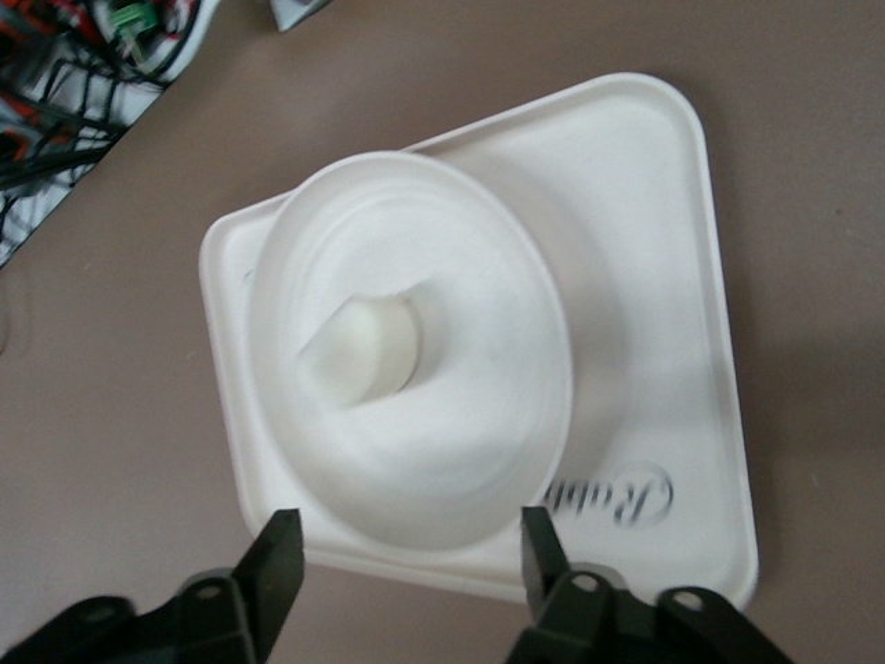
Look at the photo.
Please state the horizontal and vertical adjustment that aligns the gripper's axis with the tray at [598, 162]. (in centimeters) A rough figure will do. Just the number. Count right and up as positive.
Answer:
[7, 12]
If the hand keeps moving straight where it points, how far until the fingertips are level with the tray, in centimeters? A rough figure will do. Just the number.
Answer:
7
